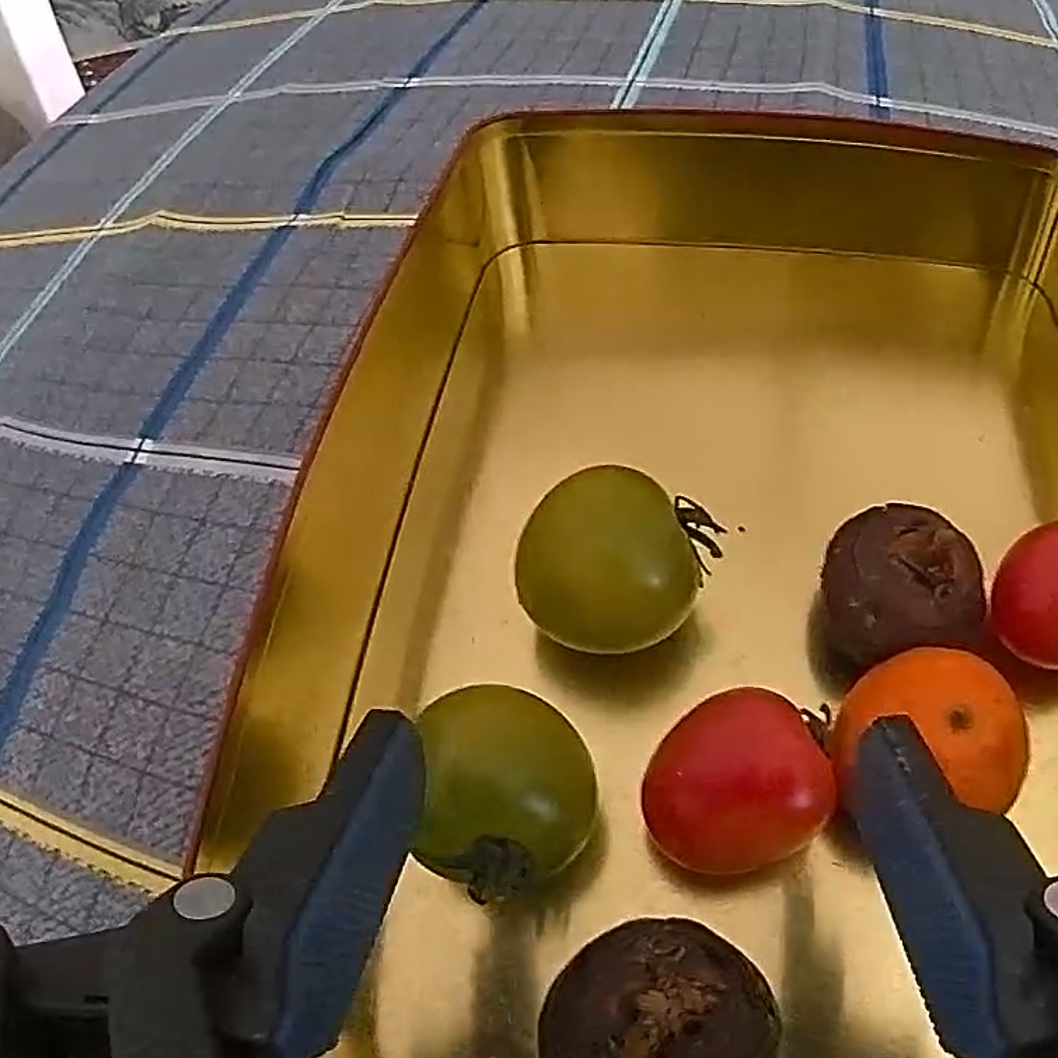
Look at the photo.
In a pixel editor, which arrow, left or right, would you hold to drag a marker placed on the orange at 969,715 over to the red fruit at 736,791?
Answer: Left
With x set to the orange at 969,715's center column, would img[:, :x] contain the dark brown wrinkled fruit at 657,1030's center?
Answer: Yes
Of the two sideways gaps around the red fruit at 736,791, is the gap to the left border the larger one?
Answer: Yes
Compared with the orange at 969,715, does the dark brown wrinkled fruit at 657,1030 have more room between it and the photo's top edge?
Answer: Yes
